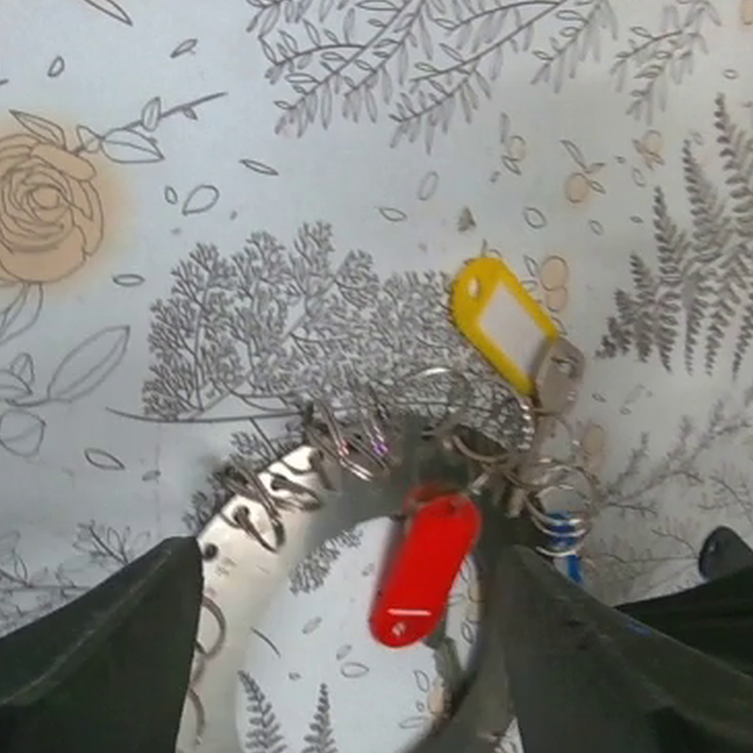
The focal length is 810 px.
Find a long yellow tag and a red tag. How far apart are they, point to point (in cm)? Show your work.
Long yellow tag: at (496, 312), depth ≈ 21.9 cm
Red tag: at (444, 527), depth ≈ 22.1 cm
Offset in the image plane ≈ 6.0 cm
Depth offset = 22.1 - 21.9 = 0.2 cm
Total distance = √(offset in the image plane² + depth offset²) = √(6.0² + 0.2²) = 6.0 cm
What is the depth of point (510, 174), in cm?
20.9
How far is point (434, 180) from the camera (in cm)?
19.6
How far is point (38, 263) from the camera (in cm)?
15.0
